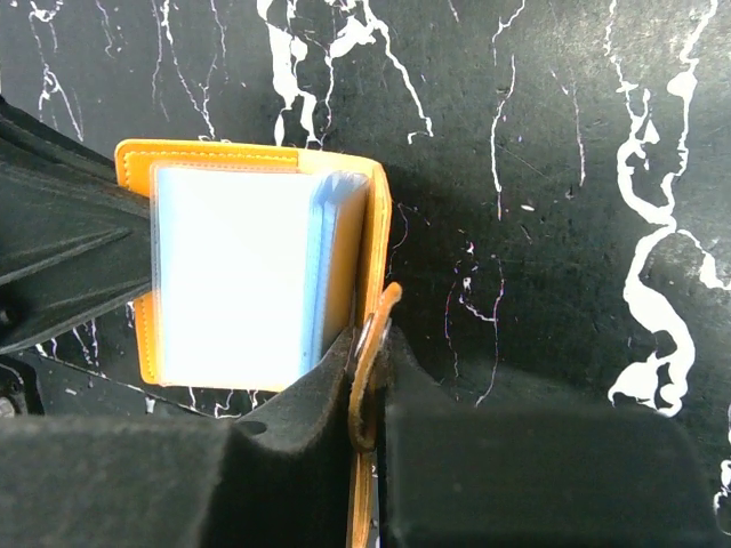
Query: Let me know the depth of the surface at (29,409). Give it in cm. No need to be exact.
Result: about 36 centimetres
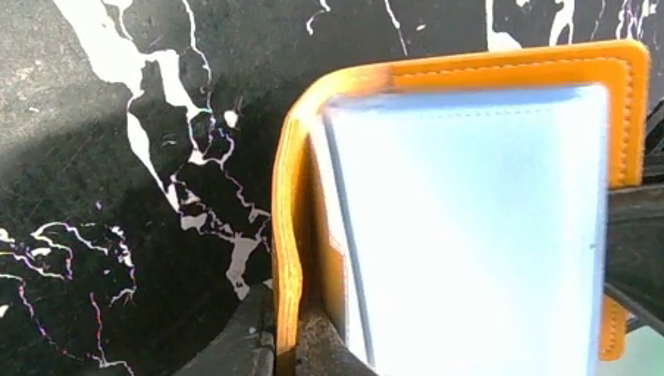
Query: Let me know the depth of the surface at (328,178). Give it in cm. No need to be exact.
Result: about 14 centimetres
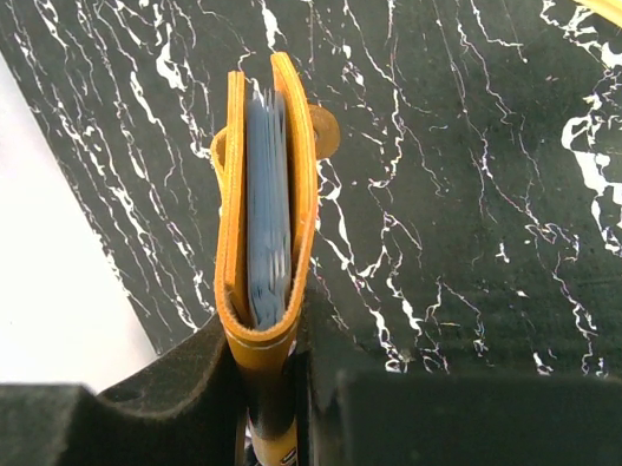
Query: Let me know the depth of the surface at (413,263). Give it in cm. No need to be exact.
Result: about 42 centimetres
